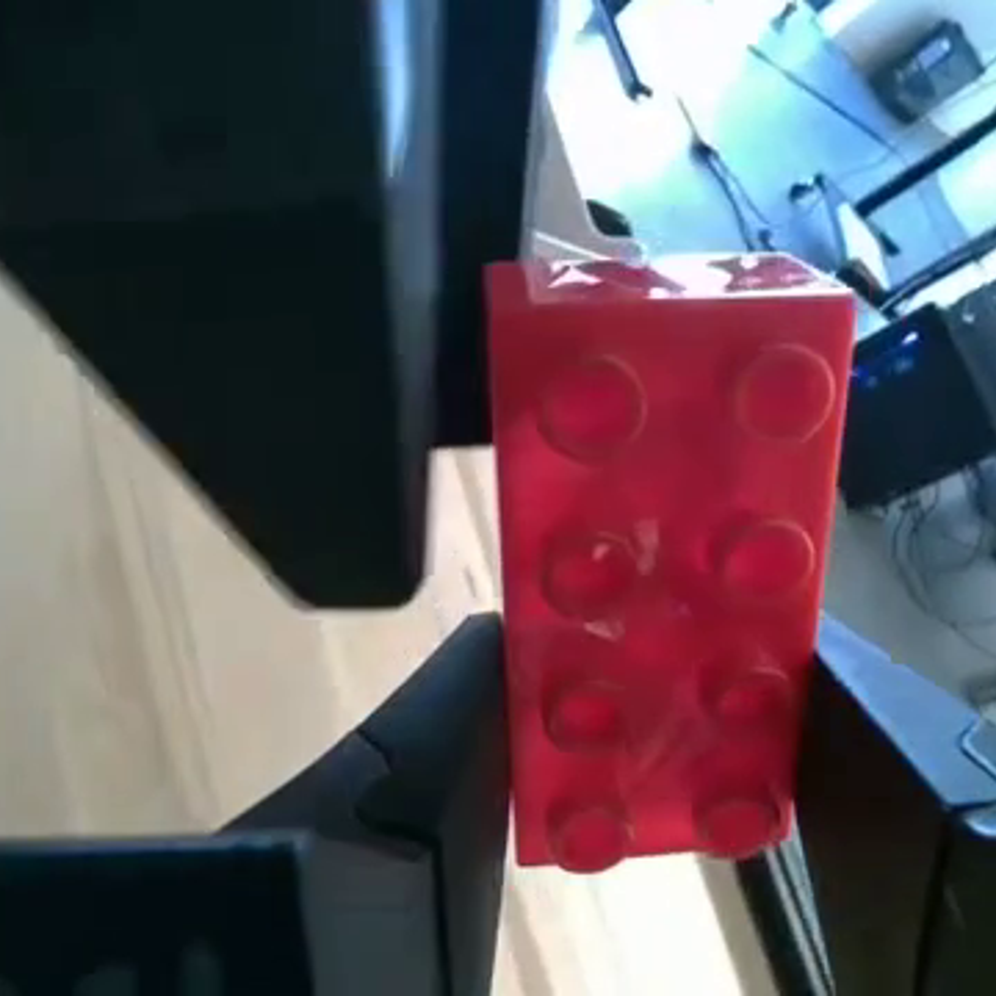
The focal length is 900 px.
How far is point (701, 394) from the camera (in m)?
0.08
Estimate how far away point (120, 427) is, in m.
0.29
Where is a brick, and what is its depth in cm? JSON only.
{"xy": [668, 554], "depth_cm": 8.6}
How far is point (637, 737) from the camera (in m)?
0.09
